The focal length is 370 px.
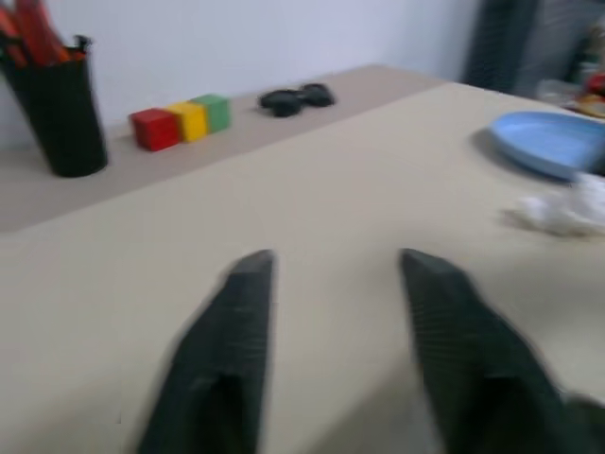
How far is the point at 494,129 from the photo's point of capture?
477 mm

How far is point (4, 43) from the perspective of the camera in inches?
12.91

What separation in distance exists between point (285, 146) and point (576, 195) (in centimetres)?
31.8

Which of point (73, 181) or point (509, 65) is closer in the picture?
point (73, 181)

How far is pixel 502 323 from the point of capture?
0.07 m

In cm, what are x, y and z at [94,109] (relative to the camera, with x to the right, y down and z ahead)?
(-22.2, -13.0, 39.1)

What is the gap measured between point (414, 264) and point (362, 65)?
83.3 cm

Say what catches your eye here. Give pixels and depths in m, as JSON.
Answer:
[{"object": "crumpled white tissue", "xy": [565, 213], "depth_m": 0.324}]

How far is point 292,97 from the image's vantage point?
58.4 centimetres

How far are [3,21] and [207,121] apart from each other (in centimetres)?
22.5

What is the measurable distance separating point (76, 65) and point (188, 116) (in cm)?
14.3

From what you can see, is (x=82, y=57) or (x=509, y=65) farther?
(x=509, y=65)

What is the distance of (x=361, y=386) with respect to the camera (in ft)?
0.67

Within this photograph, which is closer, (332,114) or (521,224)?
(521,224)

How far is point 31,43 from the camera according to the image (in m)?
0.33

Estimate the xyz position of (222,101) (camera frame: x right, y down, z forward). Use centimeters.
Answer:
(-11.0, -17.8, 50.8)

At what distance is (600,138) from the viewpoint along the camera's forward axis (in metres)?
0.51

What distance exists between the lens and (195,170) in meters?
0.42
